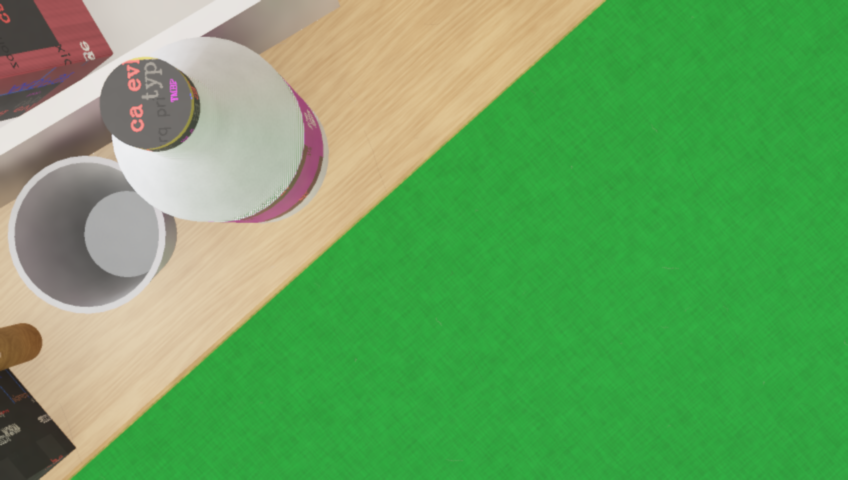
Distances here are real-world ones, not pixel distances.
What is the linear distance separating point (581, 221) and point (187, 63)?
46.71 inches

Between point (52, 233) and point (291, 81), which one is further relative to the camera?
point (291, 81)

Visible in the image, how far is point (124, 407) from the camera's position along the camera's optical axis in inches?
28.86

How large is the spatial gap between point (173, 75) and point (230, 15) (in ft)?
0.615

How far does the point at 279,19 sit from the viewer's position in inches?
26.53

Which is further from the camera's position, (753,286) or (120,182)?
(753,286)

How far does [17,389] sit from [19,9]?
0.676ft

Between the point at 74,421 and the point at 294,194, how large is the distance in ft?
0.678

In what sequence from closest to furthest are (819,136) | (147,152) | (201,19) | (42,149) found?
(147,152), (201,19), (42,149), (819,136)

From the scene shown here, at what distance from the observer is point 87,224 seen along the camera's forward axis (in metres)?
0.728

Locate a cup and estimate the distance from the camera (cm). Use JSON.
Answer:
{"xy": [87, 236], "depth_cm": 72.8}

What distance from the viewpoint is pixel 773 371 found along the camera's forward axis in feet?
5.451

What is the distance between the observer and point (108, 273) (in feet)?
2.383

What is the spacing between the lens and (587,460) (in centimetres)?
166.3

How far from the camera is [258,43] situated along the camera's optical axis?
0.701 meters

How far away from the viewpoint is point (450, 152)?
1.659 metres

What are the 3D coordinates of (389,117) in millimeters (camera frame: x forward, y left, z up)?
(732, 19, 68)

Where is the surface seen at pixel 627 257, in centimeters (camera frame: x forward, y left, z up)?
(166.0, -25.5, -2.2)
